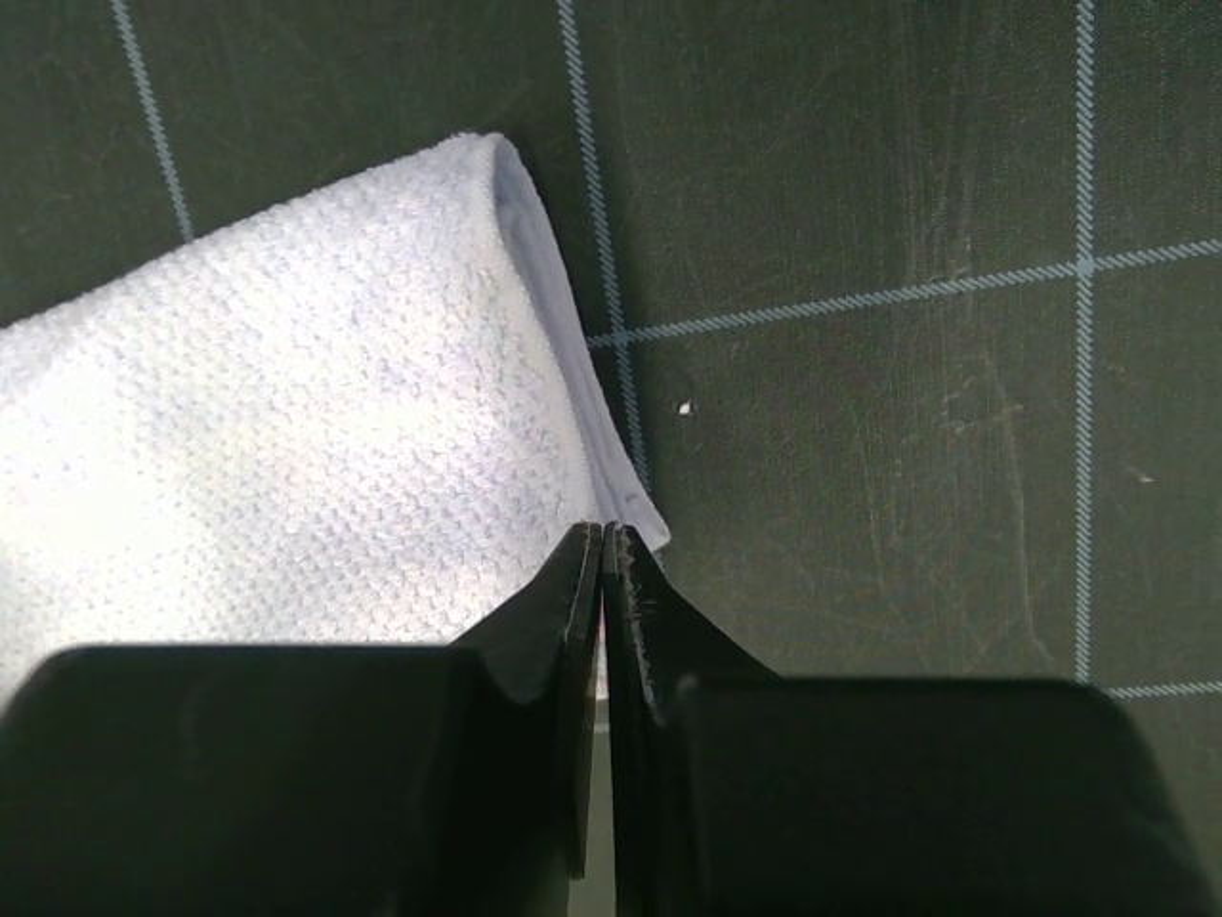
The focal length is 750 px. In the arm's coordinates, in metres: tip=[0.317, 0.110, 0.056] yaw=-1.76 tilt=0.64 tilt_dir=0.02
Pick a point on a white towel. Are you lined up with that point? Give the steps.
White towel: at (325, 428)
Where the gripper would land if lowered vertically: (622, 503)
Error right in the image ≈ -0.072 m
Error up in the image ≈ 0.016 m
Image right, in the arm's axes = (cos(yaw), sin(yaw)) = (cos(-1.76), sin(-1.76)) = (-0.188, -0.982)
Image up, in the arm's axes = (-sin(yaw), cos(yaw)) = (0.982, -0.188)
Move = error right * image right + error up * image up = -0.072 * (-0.188, -0.982) + 0.016 * (0.982, -0.188) = (0.029, 0.068) m
Target = tip + move = (0.317, 0.110) + (0.029, 0.068) = (0.346, 0.178) m
Distance to move = sqrt(0.029^2 + 0.068^2) = 0.074 m
Lined up (within 0.02 m)? 0.074 >= 0.02, so no
